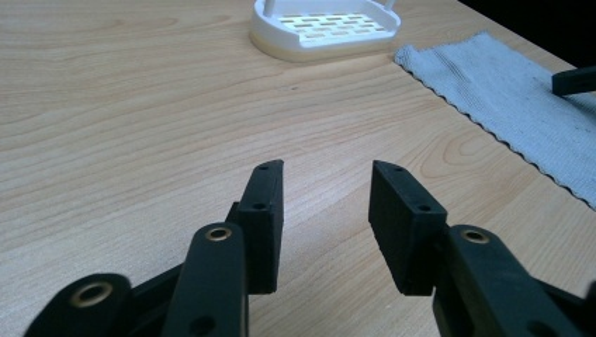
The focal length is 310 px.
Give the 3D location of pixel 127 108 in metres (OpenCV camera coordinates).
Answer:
(-0.101, -0.036, 0.179)

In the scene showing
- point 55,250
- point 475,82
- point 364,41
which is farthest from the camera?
point 475,82

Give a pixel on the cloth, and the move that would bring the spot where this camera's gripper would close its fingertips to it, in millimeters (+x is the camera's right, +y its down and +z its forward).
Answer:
(519,98), offset (224, -76, 209)

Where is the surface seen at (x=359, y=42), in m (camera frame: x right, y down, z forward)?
(0.057, -0.119, 0.287)

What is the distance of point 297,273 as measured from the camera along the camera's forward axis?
14.1cm

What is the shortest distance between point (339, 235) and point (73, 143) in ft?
0.474

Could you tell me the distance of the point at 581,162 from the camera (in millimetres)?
262

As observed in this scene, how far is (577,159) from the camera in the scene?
26.3 centimetres

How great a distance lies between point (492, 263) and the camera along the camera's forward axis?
6.0 centimetres

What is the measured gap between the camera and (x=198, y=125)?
0.185 metres

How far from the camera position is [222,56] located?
23.9 cm

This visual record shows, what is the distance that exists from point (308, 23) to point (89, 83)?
0.192 m

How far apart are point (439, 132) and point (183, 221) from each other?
20.2 centimetres

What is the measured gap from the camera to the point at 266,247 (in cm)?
7.6

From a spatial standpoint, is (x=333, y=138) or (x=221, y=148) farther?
(x=333, y=138)

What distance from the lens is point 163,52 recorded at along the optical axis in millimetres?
223

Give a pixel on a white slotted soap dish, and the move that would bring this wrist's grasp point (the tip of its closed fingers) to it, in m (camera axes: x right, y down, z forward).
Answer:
(324, 25), offset (0.015, -0.140, 0.182)

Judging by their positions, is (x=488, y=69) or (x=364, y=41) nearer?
(x=364, y=41)

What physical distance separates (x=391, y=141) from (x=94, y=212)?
0.185 m
